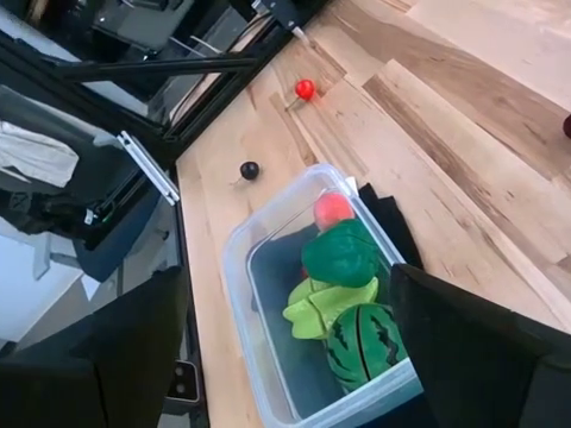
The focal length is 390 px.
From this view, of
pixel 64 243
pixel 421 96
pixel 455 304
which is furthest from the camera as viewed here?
pixel 64 243

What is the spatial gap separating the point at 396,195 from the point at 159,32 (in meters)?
0.846

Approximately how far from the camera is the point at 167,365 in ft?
0.285

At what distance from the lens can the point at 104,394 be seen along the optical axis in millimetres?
58

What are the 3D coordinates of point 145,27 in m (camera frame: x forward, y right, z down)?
(1.051, -0.391, -0.521)

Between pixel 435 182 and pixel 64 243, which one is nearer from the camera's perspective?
pixel 435 182

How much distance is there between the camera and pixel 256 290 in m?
0.322

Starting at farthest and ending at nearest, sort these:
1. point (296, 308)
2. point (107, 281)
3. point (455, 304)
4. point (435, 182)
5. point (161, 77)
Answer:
point (107, 281)
point (161, 77)
point (435, 182)
point (296, 308)
point (455, 304)

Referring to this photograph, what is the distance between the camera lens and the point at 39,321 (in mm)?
3072

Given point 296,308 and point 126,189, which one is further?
point 126,189

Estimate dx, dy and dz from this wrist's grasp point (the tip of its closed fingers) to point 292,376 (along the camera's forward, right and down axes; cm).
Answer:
(16.7, 0.2, 9.7)

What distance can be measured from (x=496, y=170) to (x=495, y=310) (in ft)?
0.838

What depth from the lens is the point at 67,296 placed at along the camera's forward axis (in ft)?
9.524

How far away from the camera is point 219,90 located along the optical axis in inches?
25.60

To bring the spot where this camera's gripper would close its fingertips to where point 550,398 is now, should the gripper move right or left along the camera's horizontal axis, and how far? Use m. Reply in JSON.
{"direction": "right", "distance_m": 0.035}

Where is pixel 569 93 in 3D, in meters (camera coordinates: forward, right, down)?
(0.292, 0.204, -0.087)

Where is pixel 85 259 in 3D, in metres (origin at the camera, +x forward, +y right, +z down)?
(1.466, -0.790, 0.180)

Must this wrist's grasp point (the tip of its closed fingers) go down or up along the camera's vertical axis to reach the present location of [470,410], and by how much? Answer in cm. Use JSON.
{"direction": "down", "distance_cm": 1.9}

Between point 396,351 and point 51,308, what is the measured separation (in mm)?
3493

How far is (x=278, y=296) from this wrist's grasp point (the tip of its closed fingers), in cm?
22.7

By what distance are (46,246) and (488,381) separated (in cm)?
174.2

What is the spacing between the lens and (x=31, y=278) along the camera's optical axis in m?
2.749

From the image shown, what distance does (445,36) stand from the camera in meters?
0.395

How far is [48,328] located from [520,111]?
11.293 feet

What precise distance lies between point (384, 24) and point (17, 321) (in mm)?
3583

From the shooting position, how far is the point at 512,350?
0.065 metres

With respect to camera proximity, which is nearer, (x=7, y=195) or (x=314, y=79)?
(x=314, y=79)
